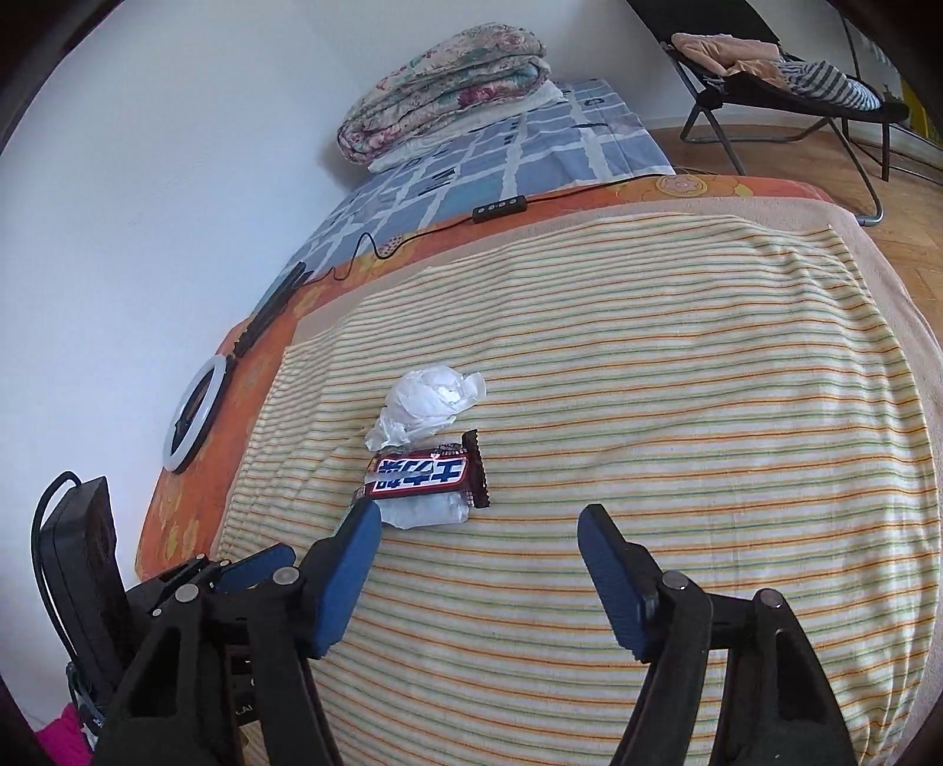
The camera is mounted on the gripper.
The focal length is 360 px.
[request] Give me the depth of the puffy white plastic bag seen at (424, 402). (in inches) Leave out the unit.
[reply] 8.3
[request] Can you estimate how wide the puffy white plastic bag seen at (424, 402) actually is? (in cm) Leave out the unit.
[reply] 4.1
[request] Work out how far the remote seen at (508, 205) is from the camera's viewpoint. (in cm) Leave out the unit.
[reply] 38.1
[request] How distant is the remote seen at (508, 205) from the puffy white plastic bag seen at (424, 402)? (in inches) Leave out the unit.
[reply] 11.8
